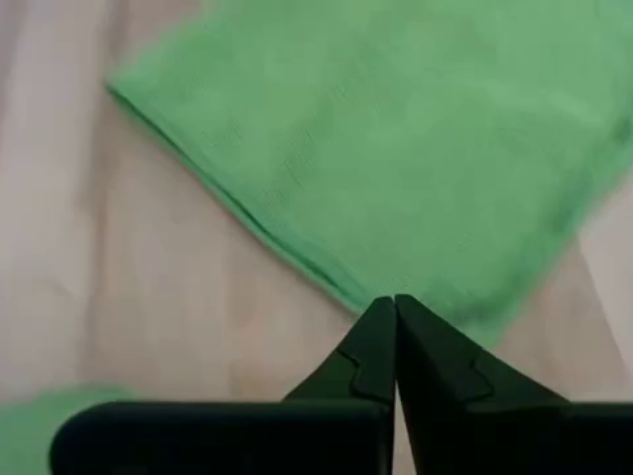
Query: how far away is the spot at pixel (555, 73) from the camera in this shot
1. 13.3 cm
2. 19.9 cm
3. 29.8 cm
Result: 2. 19.9 cm
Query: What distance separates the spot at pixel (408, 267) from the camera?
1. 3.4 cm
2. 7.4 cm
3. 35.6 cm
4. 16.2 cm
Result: 4. 16.2 cm
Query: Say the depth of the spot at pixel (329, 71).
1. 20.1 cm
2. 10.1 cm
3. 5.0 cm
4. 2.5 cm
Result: 1. 20.1 cm
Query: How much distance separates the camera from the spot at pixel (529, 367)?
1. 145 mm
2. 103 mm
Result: 1. 145 mm
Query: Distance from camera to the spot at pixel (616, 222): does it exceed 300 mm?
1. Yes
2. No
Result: 2. No
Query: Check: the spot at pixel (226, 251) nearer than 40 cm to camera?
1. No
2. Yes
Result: 2. Yes
